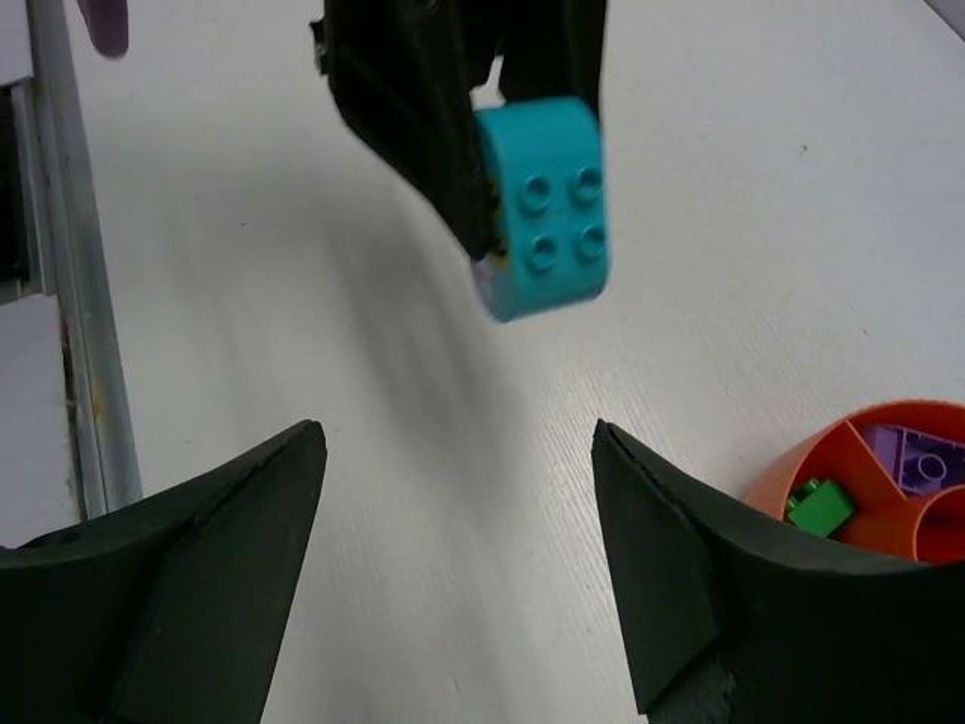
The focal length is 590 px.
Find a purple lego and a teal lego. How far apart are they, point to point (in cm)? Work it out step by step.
Purple lego: pixel (926, 463), depth ≈ 28.8 cm
Teal lego: pixel (540, 144), depth ≈ 16.2 cm
Offset across the image ≈ 23.0 cm
Depth offset = 28.8 - 16.2 = 12.6 cm
Straight-line distance = √(offset across the image² + depth offset²) = √(23.0² + 12.6²) = 26.2 cm
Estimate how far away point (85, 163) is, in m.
0.496
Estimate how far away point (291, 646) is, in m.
0.346
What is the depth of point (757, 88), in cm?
46.8
